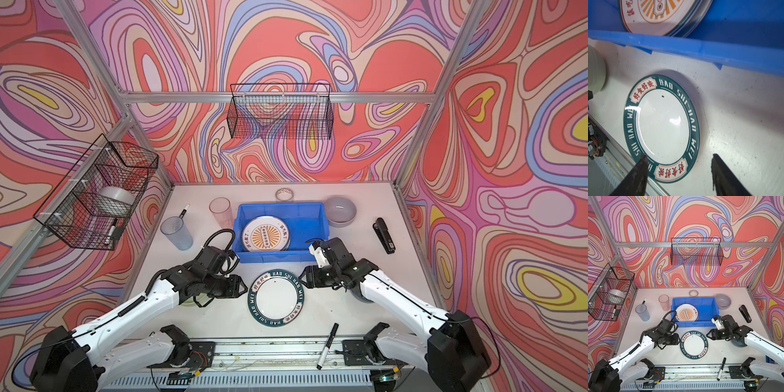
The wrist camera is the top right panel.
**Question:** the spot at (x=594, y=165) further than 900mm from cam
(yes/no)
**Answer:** No

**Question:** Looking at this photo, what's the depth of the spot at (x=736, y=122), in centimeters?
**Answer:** Approximately 16.9cm.

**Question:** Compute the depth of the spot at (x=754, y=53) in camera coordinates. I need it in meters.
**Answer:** Maybe 0.075m.

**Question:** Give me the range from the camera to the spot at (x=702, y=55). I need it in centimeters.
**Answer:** 9.2cm.

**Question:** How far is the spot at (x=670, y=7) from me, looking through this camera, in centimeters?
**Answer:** It's roughly 18.7cm from the lens.

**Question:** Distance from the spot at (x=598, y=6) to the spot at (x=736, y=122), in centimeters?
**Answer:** Straight line: 31.3cm.

